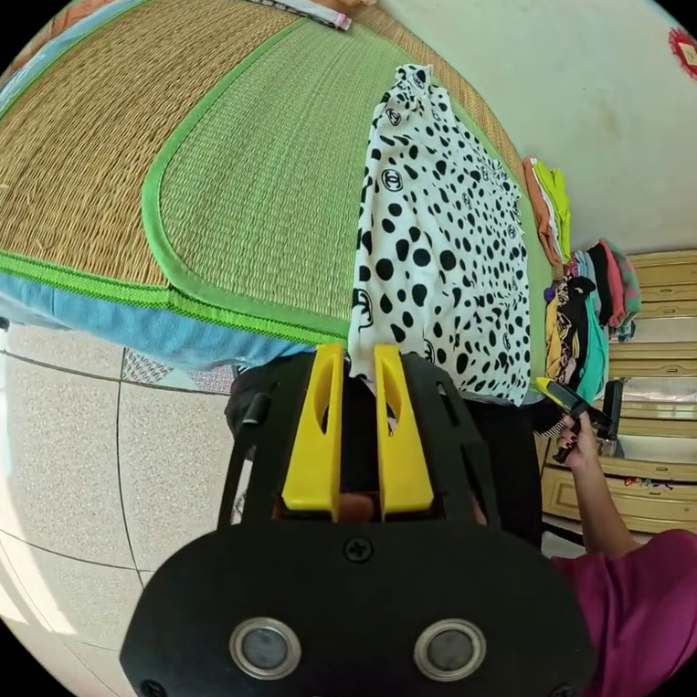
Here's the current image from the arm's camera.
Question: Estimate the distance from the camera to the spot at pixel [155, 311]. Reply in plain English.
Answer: Seen from the camera, the spot at pixel [155, 311] lies at a depth of 144 millimeters.

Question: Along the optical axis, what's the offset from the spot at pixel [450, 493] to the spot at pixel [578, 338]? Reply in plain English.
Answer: The range offset of the spot at pixel [578, 338] beyond the spot at pixel [450, 493] is 554 millimeters.

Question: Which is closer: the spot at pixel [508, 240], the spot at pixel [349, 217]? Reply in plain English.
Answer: Of the spot at pixel [349, 217] and the spot at pixel [508, 240], the one nearer the lens is the spot at pixel [349, 217].

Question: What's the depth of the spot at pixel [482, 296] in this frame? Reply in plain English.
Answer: From the viewpoint of this photo, the spot at pixel [482, 296] is 379 millimeters away.

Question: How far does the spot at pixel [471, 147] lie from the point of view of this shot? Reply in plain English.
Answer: Measured from the camera, the spot at pixel [471, 147] is 433 millimeters away.

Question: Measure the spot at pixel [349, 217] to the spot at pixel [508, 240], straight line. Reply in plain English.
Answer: Measured point to point, the spot at pixel [349, 217] and the spot at pixel [508, 240] are 456 millimeters apart.

